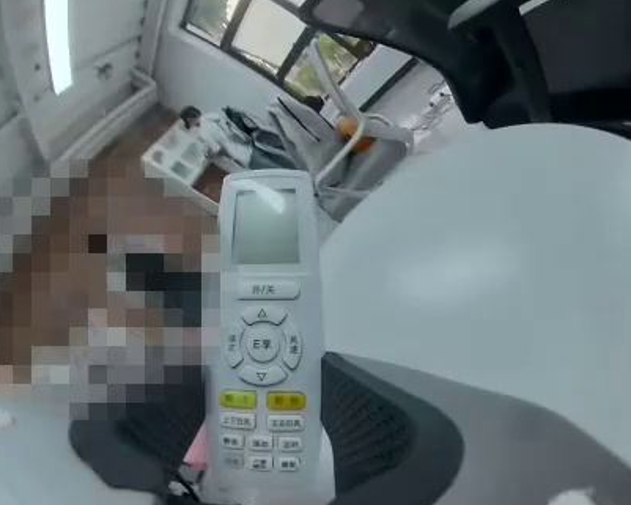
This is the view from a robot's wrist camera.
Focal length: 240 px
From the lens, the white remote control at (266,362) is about 0.10 m away.
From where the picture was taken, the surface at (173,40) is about 1.99 m away.
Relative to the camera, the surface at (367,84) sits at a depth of 2.40 m.
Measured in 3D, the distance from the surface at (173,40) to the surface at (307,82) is 1.86 m.
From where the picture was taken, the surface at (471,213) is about 0.21 m away.
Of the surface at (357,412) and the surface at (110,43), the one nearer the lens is the surface at (357,412).
